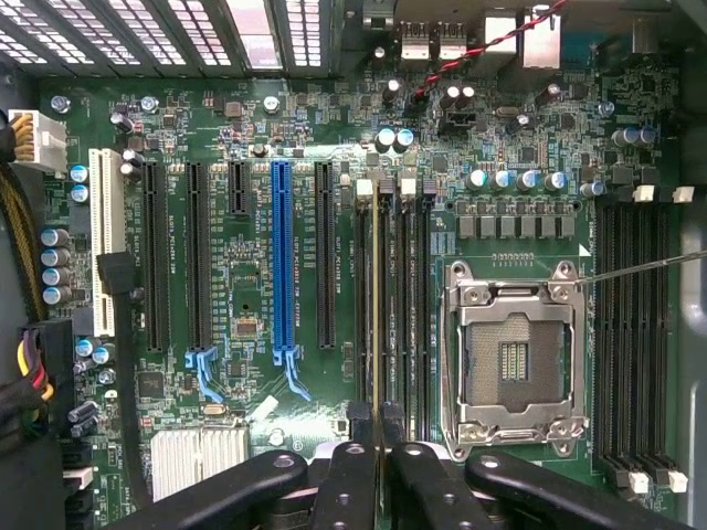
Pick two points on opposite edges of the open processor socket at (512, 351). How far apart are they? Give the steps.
Real size ≈ 8.3 cm
Edges: (510, 280), (515, 442)
Apparent size = sqrt((515 - 510)^2 + (442 - 280)^2) = 162 px
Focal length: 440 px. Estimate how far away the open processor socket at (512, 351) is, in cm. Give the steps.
Depth = focal length * real size / apparent size = 440 * 8.3 / 162 = 22.5 cm
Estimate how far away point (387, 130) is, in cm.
20.8
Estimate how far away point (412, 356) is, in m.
0.218
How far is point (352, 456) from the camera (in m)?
0.104
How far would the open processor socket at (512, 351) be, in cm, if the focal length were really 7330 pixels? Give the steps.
Depth = focal length * real size / apparent size = 7330 * 8.3 / 162 = 375.5 cm
